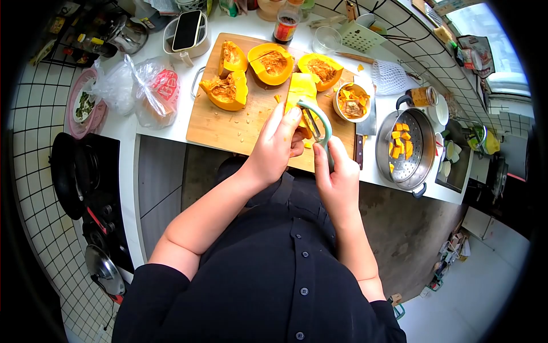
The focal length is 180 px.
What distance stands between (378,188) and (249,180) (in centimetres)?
149.5

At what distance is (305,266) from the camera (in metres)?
0.184

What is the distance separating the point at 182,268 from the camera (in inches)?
7.93

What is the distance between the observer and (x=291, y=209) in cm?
33.6

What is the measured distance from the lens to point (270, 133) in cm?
20.7

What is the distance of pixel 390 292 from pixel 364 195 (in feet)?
6.333

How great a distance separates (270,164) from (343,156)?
9.7cm

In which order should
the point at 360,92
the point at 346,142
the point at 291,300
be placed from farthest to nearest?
the point at 346,142
the point at 360,92
the point at 291,300

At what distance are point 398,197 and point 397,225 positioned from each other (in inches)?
13.94

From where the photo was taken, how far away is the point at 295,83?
0.674 feet

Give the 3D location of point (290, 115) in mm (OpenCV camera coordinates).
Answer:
(23, -63, 199)

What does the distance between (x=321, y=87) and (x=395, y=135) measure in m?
0.362

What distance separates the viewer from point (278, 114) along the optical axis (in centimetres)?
21.4

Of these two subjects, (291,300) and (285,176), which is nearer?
(291,300)

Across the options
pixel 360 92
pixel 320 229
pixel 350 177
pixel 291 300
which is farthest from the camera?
pixel 360 92

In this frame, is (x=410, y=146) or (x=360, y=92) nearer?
(x=360, y=92)

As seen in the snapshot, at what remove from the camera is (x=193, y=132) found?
1.562ft

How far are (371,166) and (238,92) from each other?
20.50 inches

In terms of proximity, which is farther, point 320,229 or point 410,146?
point 410,146

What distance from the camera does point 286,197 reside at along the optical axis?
0.374 metres

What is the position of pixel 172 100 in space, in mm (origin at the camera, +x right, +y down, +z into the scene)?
(-282, -198, 418)

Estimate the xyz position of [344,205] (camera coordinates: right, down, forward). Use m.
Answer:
(0.102, 0.049, 0.226)

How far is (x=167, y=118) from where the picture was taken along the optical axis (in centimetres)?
43.6
